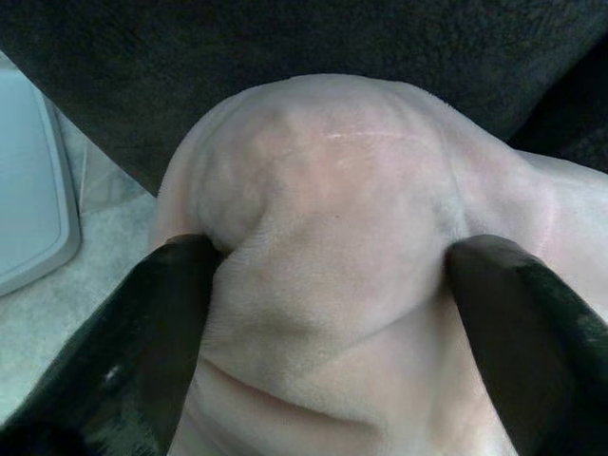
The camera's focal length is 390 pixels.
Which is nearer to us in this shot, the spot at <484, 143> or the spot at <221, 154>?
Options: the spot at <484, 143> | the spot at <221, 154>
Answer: the spot at <221, 154>
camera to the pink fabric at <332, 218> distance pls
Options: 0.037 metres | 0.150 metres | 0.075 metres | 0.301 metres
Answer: 0.075 metres
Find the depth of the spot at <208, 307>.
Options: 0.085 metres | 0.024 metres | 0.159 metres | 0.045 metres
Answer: 0.085 metres
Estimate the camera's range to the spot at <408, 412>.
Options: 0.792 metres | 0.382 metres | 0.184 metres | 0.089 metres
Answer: 0.089 metres
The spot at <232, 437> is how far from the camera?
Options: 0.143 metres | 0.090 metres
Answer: 0.090 metres
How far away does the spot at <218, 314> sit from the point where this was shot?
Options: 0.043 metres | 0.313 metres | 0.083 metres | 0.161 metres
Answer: 0.083 metres
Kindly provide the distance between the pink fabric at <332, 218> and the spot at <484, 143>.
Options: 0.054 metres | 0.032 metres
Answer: 0.054 metres
